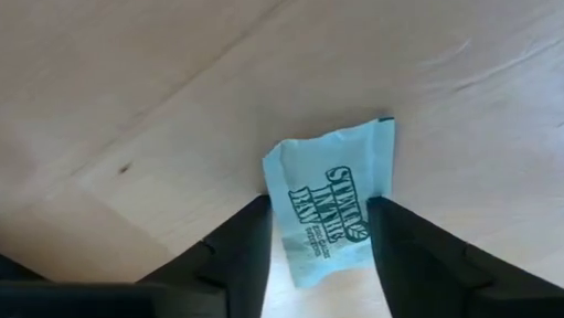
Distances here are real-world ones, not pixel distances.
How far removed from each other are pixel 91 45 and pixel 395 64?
0.225ft

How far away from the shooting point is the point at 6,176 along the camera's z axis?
105mm

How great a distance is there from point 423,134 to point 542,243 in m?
0.064

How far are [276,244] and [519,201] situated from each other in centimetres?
7.4

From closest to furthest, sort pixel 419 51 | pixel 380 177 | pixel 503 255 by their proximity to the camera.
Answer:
pixel 419 51
pixel 380 177
pixel 503 255

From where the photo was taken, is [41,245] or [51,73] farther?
[41,245]

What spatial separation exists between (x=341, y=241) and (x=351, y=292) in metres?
0.035

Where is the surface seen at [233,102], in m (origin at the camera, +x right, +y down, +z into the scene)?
(-0.012, -0.014, 0.087)

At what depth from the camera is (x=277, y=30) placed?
7.5 cm

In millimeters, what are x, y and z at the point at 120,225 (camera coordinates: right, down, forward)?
(-53, 22, 117)

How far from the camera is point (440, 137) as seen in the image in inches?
3.60

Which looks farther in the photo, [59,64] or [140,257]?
[140,257]

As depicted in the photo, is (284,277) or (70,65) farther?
(284,277)

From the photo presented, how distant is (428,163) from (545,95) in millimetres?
31

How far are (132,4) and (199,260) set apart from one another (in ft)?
0.176

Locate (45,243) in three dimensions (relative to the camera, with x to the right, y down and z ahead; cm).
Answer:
(-8.3, 3.0, 12.5)

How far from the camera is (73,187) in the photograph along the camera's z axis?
0.351 feet

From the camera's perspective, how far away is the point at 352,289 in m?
0.135

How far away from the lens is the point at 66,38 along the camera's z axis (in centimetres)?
7.8

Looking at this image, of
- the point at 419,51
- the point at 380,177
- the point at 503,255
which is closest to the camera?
the point at 419,51

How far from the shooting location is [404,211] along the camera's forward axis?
0.300 feet

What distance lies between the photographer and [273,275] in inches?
5.14

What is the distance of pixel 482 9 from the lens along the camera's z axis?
0.235 feet
